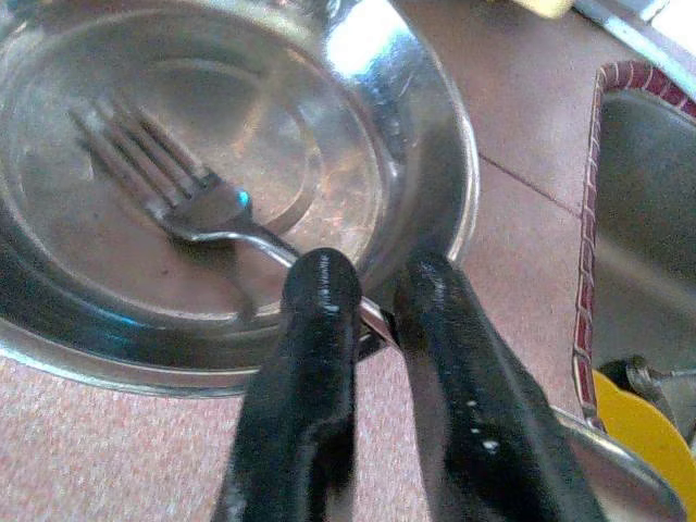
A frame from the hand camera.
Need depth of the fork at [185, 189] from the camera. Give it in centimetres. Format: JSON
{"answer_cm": 15.1}
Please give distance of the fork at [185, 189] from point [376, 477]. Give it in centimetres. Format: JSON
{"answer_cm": 11.1}
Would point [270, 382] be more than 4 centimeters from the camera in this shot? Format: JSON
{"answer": true}
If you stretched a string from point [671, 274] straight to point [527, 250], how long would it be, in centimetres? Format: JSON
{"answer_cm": 32.8}
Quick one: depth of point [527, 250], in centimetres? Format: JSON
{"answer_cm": 19.3}
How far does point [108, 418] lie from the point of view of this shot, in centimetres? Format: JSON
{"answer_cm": 11.3}
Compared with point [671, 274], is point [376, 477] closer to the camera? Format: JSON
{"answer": true}
